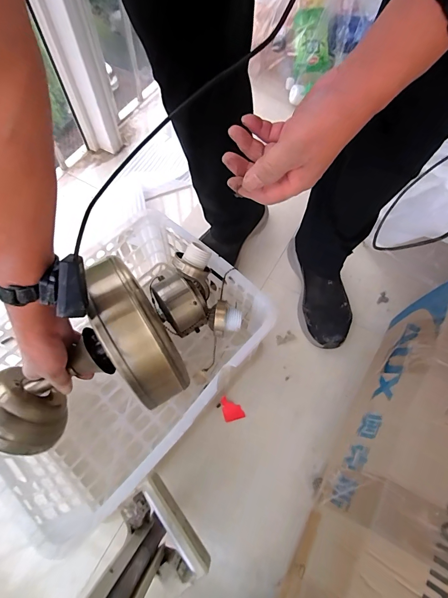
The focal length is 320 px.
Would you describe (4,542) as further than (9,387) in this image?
Yes

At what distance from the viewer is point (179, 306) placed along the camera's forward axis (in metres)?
0.499

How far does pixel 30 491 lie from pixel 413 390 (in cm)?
52.8

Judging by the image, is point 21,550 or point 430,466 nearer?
point 430,466

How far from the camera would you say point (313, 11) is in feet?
2.755

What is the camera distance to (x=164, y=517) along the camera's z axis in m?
0.431

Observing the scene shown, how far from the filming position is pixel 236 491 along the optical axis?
0.562 metres

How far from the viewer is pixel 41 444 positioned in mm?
466

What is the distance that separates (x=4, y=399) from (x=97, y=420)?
0.160 meters

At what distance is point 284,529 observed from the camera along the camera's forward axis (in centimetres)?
53.6

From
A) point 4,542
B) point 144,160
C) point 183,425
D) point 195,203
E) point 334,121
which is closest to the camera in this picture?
point 334,121

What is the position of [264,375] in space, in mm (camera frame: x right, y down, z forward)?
(80, 152, 642)

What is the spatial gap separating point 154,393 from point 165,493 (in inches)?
5.61

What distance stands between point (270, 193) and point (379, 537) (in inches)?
15.61

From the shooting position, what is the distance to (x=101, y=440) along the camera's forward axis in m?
0.551

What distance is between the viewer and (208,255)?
1.645 feet

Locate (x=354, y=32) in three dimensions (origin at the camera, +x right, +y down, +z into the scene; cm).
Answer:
(33.8, -68.8, 83.4)

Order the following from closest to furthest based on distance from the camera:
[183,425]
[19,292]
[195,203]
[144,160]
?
[19,292] < [183,425] < [144,160] < [195,203]

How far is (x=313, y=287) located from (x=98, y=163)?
635 mm

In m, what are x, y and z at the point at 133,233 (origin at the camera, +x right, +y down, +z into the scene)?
(-0.164, -0.120, 0.587)

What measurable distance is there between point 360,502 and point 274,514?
203 millimetres

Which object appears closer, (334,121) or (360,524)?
(334,121)

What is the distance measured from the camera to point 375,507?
379 mm
